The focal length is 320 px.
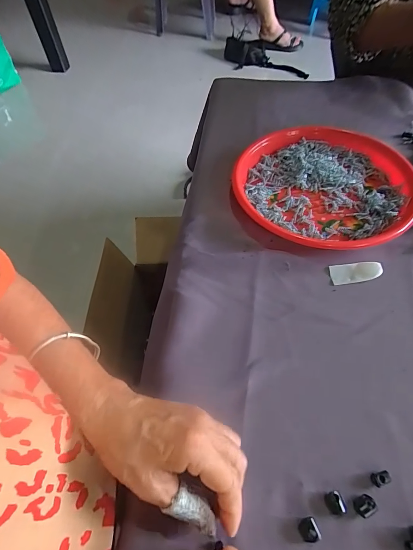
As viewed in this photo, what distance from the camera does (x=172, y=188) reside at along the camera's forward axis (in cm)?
126.5

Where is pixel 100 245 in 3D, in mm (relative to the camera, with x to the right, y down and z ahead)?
(-400, -109, 1225)

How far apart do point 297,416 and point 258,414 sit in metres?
0.035

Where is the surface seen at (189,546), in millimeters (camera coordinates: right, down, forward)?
(-13, 205, 236)

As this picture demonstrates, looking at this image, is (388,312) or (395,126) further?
(395,126)

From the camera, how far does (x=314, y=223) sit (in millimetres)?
409

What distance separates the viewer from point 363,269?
14.42 inches

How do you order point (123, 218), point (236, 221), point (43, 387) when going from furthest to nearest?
1. point (123, 218)
2. point (236, 221)
3. point (43, 387)

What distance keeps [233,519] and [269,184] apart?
391 mm

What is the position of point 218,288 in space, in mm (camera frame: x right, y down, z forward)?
(14, 16, 370)

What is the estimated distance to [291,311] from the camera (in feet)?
1.143

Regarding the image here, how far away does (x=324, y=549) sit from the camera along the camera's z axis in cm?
23.3

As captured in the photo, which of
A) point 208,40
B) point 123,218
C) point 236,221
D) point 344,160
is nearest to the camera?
point 236,221

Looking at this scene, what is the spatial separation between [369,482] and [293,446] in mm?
64

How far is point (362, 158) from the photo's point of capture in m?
0.466

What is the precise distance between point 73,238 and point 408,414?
117.9 cm

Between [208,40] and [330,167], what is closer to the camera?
[330,167]

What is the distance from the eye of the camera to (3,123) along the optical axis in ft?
5.630

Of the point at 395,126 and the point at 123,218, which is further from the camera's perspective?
the point at 123,218

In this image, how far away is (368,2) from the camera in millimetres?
483

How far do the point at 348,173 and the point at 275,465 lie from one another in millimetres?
382

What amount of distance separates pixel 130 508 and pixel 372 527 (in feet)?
0.612

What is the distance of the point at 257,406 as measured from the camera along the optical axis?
0.295 m
